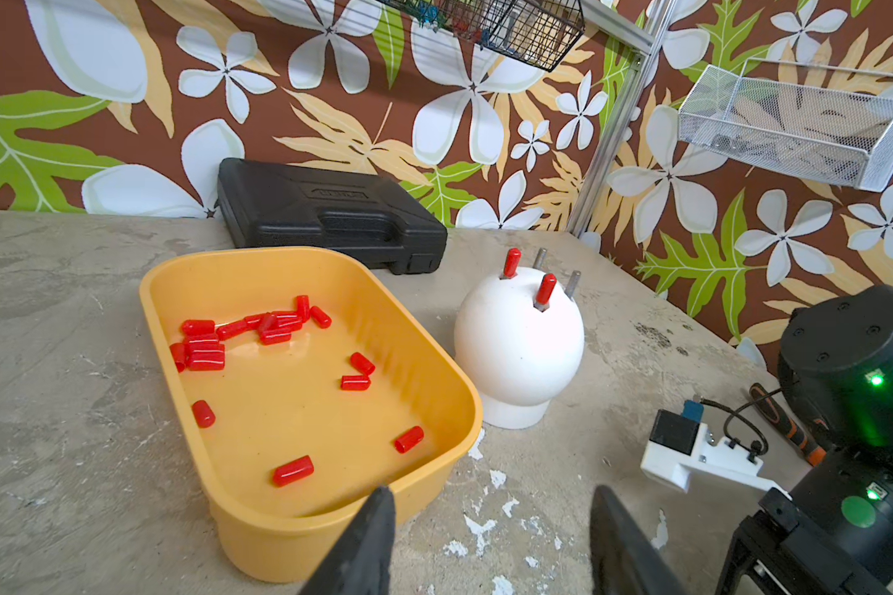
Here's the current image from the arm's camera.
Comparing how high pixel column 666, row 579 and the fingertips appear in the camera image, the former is lower.
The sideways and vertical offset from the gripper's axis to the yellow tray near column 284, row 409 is 0.16 meters to the left and 0.13 meters down.
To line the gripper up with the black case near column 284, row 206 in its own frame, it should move 0.23 meters to the left and 0.05 meters down.
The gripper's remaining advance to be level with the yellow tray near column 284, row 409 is 0.17 meters.
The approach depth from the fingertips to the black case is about 0.36 meters.
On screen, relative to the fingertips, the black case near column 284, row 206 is higher.
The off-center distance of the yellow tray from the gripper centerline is 0.16 meters to the left.
